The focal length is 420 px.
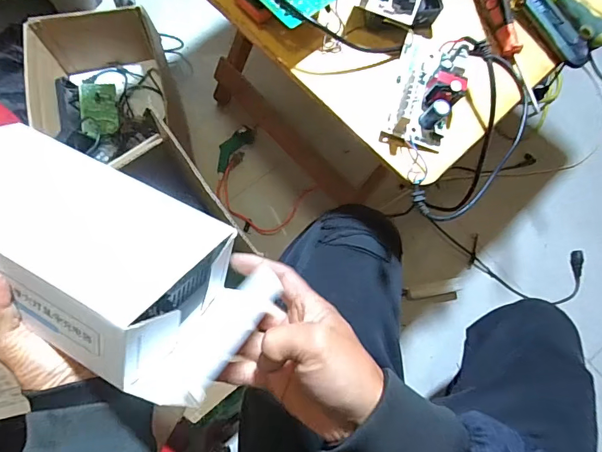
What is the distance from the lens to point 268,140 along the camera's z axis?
3.344 ft

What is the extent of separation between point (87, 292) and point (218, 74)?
33.05 inches

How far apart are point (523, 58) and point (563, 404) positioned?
42.1 centimetres

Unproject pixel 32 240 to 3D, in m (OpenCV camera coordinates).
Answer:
(-0.180, 0.010, 0.279)

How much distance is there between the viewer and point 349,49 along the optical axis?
1.518 feet

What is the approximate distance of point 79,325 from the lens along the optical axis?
0.258 metres

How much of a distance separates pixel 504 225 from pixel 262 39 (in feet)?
2.481

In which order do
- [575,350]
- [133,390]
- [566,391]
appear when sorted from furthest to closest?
[575,350], [566,391], [133,390]

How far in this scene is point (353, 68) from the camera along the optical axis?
0.458 m

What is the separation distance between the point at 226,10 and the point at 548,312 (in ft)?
2.098

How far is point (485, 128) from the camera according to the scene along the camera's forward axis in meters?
0.441

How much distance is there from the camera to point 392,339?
0.498 meters

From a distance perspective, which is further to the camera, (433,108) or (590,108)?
(590,108)

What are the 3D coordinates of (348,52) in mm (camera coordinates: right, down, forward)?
(53, -193, 463)

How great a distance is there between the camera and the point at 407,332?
94.4 centimetres

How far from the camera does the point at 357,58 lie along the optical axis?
46.2cm

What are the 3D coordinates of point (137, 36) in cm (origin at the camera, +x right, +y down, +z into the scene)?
(-37.4, -43.3, 95.4)

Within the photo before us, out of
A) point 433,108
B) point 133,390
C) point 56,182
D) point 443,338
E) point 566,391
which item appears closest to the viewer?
point 133,390

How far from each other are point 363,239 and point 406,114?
15.4 centimetres

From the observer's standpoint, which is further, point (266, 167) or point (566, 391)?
point (266, 167)

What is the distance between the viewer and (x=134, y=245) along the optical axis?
0.994 feet

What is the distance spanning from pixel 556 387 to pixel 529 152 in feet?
2.142

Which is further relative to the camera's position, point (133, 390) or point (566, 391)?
point (566, 391)
